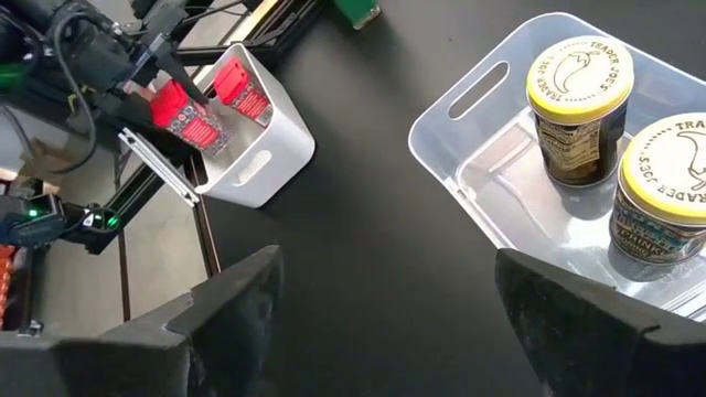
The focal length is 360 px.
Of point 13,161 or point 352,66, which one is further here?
point 13,161

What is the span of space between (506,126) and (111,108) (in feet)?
1.378

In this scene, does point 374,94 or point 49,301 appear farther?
point 49,301

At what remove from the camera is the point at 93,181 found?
3.024m

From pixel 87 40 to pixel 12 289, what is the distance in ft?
11.931

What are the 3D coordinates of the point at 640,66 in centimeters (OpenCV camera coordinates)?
(16.7, -7.9, 20.9)

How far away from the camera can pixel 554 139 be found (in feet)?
0.716

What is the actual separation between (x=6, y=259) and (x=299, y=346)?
10.562 feet

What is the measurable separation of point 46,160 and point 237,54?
3.951m

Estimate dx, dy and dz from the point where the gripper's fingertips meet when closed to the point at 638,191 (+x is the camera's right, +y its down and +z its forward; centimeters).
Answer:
(11.5, -2.3, 4.8)

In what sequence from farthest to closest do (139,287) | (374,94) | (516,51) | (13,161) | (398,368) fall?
(13,161), (139,287), (374,94), (398,368), (516,51)

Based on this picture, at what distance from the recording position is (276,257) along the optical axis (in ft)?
0.333

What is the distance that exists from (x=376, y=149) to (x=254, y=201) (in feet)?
0.549

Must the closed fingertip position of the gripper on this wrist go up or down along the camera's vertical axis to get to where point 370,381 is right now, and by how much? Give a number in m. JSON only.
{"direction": "down", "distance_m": 0.139}

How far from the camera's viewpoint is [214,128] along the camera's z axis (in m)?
0.437

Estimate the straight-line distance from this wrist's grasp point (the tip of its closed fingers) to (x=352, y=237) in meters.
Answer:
0.263

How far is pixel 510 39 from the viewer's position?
25.1 cm

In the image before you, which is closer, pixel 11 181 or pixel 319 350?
pixel 319 350

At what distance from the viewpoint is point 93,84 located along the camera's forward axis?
361 mm

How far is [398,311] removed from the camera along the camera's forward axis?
0.318 m

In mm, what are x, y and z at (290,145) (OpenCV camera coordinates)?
(-75, -63, 405)

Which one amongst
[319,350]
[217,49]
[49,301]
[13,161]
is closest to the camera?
[319,350]

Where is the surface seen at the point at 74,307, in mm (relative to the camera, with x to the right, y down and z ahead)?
(-1955, 733, 2439)

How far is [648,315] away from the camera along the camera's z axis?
64 millimetres

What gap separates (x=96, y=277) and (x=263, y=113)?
2.626 metres

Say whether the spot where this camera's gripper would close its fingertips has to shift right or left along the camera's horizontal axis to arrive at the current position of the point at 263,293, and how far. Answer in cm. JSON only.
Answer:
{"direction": "left", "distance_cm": 3.4}

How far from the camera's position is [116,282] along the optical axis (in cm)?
223.2
